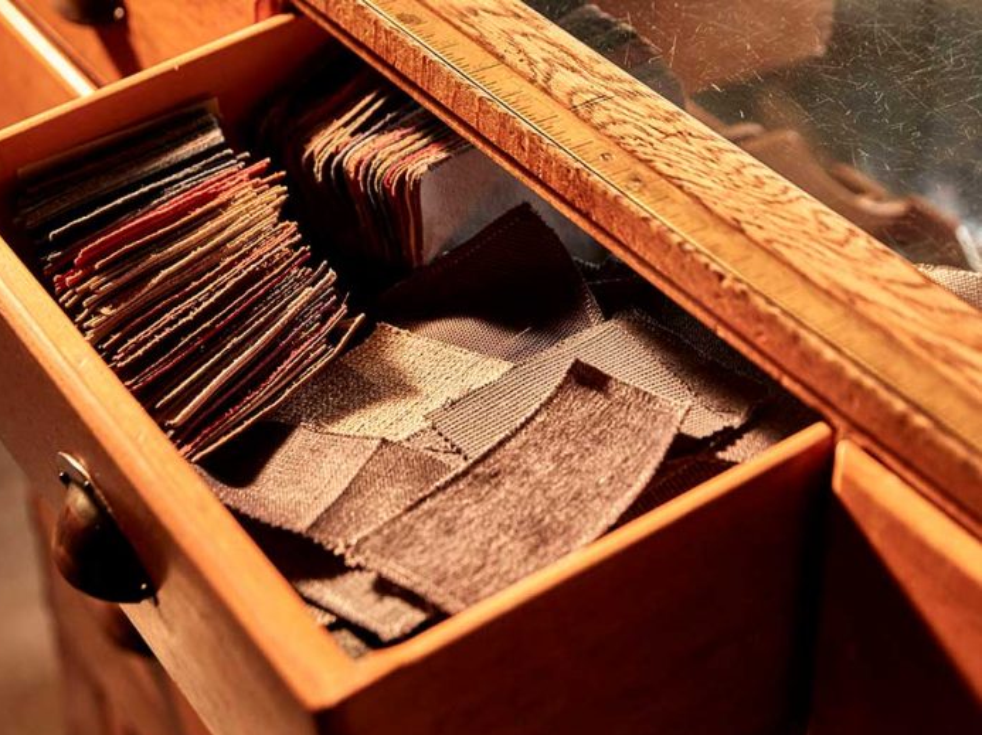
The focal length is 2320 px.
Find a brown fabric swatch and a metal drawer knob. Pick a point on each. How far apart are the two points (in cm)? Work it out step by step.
Brown fabric swatch: at (527, 494), depth ≈ 111.2 cm
Metal drawer knob: at (94, 543), depth ≈ 114.5 cm
Gap across the image ≈ 21.4 cm
Depth gap = 114.5 − 111.2 = 3.3 cm
Straight-line distance = √(gap across the image² + depth gap²) = √(21.4² + 3.3²) = 21.7 cm
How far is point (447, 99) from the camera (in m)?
1.209
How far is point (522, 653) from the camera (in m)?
1.029
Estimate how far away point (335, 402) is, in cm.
123.9
